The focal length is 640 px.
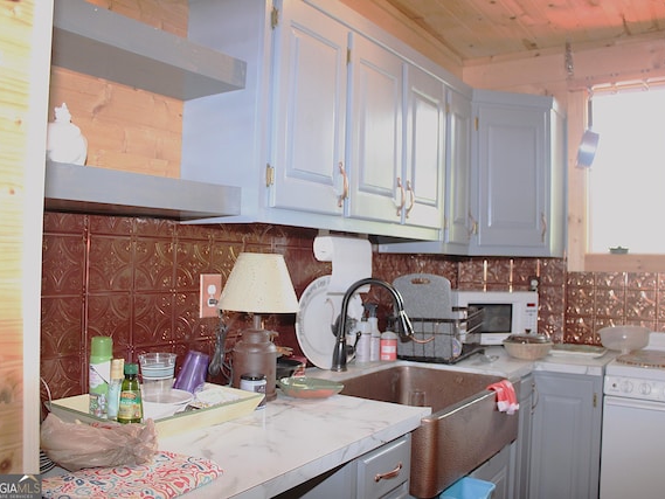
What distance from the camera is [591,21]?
10.2 feet

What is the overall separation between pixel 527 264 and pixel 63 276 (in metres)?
2.63

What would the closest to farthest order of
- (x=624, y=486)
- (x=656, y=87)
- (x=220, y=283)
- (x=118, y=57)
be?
1. (x=118, y=57)
2. (x=220, y=283)
3. (x=624, y=486)
4. (x=656, y=87)

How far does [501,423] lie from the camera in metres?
2.38

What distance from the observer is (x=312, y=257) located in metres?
2.54

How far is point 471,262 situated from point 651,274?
927mm

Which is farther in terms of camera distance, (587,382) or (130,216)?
(587,382)

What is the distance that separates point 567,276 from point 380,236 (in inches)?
47.7

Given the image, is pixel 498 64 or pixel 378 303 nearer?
pixel 378 303

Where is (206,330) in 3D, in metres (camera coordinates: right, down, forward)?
(-0.40, 0.26, 2.04)

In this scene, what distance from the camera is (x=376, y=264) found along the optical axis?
298 centimetres

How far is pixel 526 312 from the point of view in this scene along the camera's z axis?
3.25 m

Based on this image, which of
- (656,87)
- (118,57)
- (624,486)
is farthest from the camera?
(656,87)

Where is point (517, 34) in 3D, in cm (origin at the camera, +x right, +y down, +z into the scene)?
(96, -112, 334)

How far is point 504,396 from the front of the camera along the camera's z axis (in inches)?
91.5

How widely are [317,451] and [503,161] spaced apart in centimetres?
216

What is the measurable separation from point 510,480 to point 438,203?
118 cm

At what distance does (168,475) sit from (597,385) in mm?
2139

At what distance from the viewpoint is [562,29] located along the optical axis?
10.6 ft

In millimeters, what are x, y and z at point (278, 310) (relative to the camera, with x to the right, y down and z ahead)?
(-160, 181, 1922)

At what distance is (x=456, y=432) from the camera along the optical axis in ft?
6.44

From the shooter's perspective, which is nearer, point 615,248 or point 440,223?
point 440,223

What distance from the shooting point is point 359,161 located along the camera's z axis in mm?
2216
